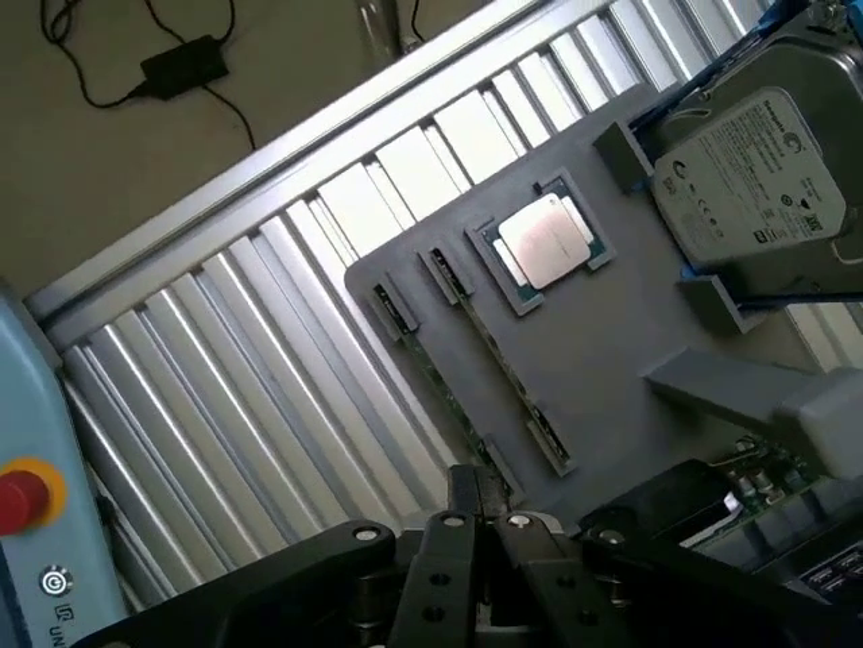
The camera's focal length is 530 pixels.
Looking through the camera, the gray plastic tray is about 12 inches away.
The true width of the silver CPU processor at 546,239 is 2 inches.
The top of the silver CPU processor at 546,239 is 1 inch above the tabletop.
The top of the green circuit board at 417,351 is 1 inch above the tabletop.
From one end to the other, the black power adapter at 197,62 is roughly 7 inches.
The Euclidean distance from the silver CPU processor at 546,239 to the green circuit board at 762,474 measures 6 inches.
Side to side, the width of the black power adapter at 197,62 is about 4 inches.
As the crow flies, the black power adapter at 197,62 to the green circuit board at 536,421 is 46 inches.
